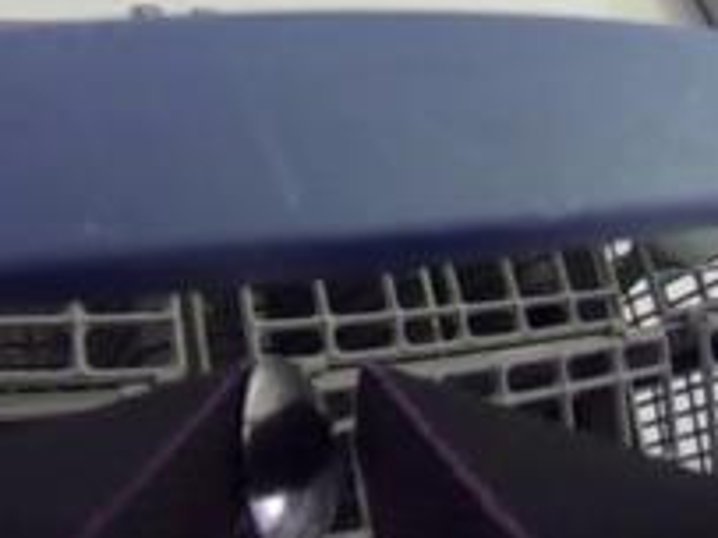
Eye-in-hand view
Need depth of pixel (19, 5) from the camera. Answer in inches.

Approx. 10.7 in.

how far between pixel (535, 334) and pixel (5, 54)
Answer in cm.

Approx. 13.7 cm.

